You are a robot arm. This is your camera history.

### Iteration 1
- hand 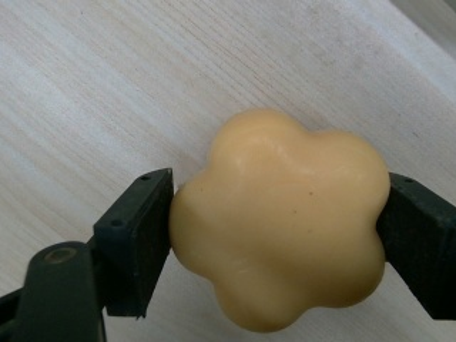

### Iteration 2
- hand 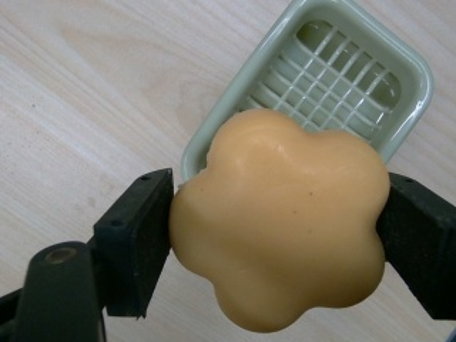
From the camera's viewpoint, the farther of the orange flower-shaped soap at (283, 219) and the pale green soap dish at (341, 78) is the pale green soap dish.
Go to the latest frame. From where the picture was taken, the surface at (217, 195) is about 3.2 inches away.
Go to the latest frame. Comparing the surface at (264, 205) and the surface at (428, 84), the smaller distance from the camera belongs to the surface at (264, 205).
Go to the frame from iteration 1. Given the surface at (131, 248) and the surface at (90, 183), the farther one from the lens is the surface at (90, 183).
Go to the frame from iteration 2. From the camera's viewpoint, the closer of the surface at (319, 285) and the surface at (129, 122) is the surface at (319, 285).
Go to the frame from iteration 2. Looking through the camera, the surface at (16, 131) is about 7.6 inches away.
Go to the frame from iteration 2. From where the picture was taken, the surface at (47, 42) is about 7.4 inches away.
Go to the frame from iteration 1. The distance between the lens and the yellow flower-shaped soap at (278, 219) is 3.0 inches.
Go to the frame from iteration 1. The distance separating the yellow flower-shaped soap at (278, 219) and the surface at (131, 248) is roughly 1.4 inches.
